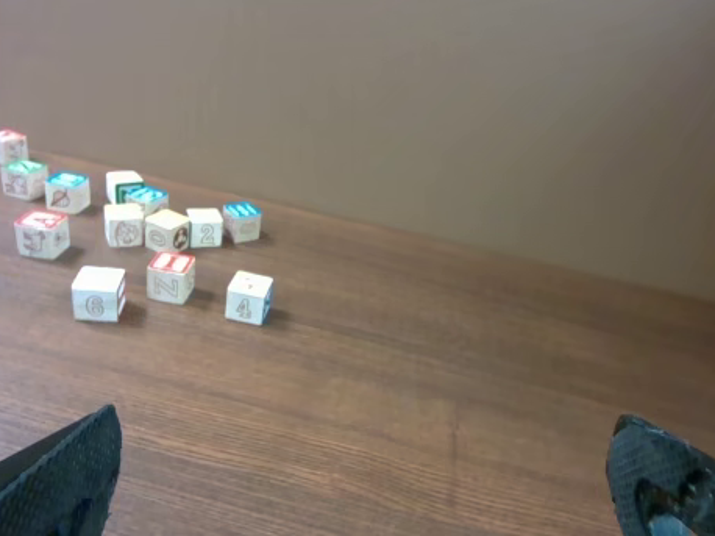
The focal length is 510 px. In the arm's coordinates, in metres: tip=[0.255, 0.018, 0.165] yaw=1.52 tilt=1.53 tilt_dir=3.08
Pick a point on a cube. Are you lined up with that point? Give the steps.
Cube: pixel (97, 285)
Spot straight below the gripper: below the picture
Offset right in the picture ≈ -0.167 m
Offset up in the picture ≈ 0.244 m
Picture right, in the arm's axes = (cos(yaw), sin(yaw)) = (cos(1.52), sin(1.52)) = (0.051, 0.999)
Picture up, in the arm's axes = (-sin(yaw), cos(yaw)) = (-0.999, 0.051)
Move = offset right · picture right + offset up · picture up = -0.167 · (0.051, 0.999) + 0.244 · (-0.999, 0.051) = (-0.252, -0.154) m
Goal = tip + move = (0.255, 0.018) + (-0.252, -0.154) = (0.003, -0.136) m
Distance to move = √((-0.252)² + (-0.154)²) = 0.295 m
Lined up (within 0.02 m)? 0.295 ≥ 0.02, so no
